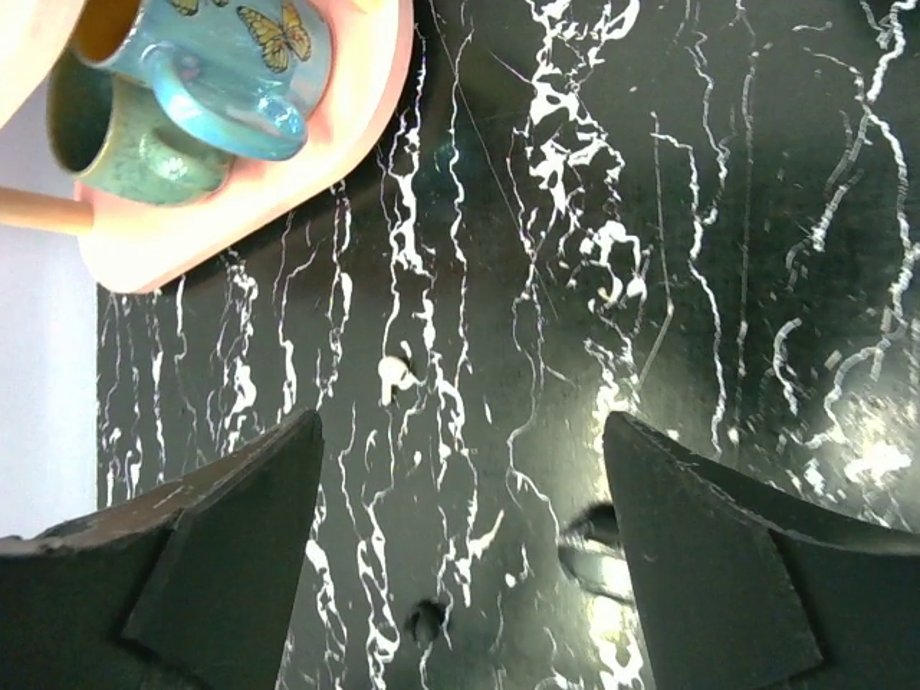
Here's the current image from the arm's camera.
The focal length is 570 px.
- What is the current distance between the fingertips and the green mug?
- 305 mm
